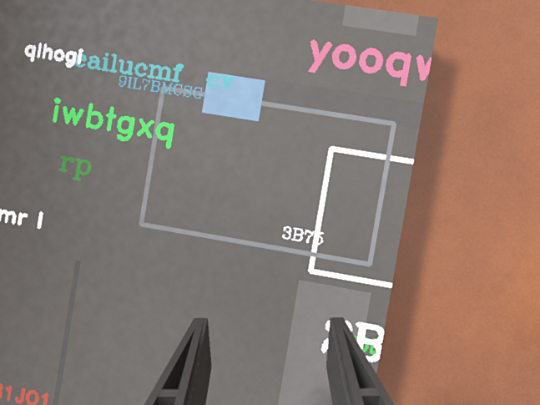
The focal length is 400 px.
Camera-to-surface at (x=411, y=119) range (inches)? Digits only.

5.6

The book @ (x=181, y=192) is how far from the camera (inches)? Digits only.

5.8

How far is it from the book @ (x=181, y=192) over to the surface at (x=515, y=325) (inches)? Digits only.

5.4

